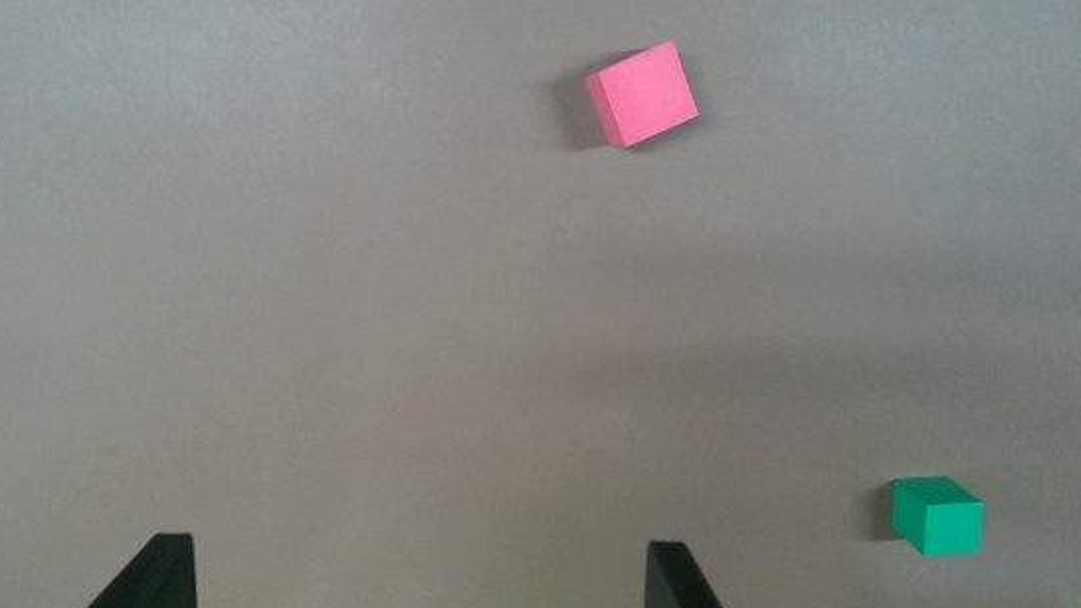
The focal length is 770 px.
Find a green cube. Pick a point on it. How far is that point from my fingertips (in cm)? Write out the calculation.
Where the fingertips would meet: pixel (421, 583), depth ≈ 16.4 cm
Green cube: pixel (935, 511), depth ≈ 64.8 cm
Forward = object depth − fingertip depth = 64.8 − 16.4 = 48.4 cm
Right of the fingertips ≈ 40.7 cm
Down from the fingertips ≈ 12.4 cm
Total distance = √(forward² + right² + down²) = √(48.4² + 40.7² + 12.4²) = 64.4 cm
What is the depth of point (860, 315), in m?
0.666
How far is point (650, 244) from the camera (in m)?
0.651
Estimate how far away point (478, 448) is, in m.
0.689
